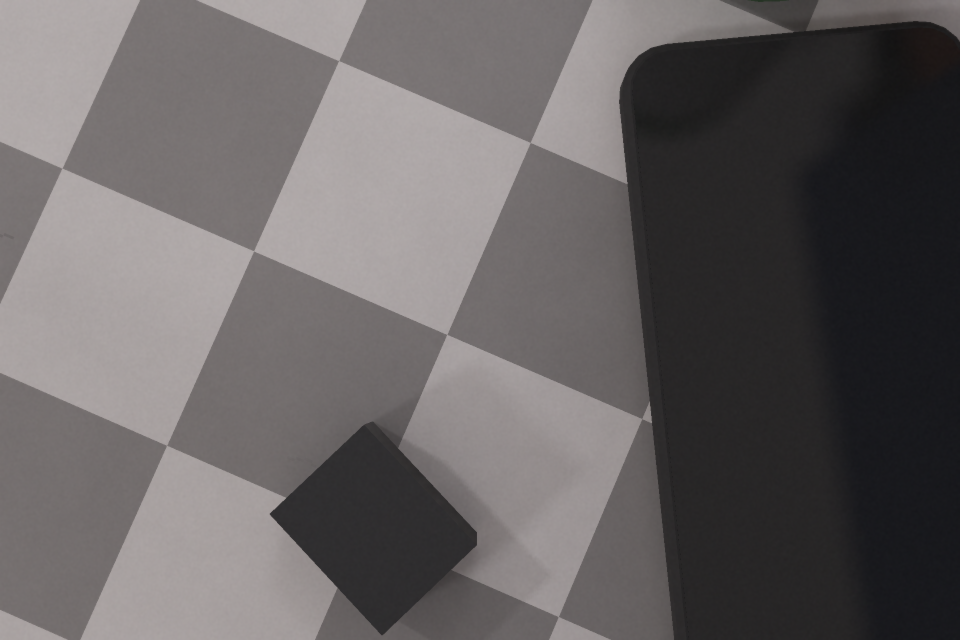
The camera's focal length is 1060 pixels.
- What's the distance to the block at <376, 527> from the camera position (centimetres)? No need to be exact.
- 21 centimeters
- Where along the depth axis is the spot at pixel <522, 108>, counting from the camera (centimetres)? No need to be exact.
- 23 centimeters
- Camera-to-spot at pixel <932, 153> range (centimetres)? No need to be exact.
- 22 centimeters
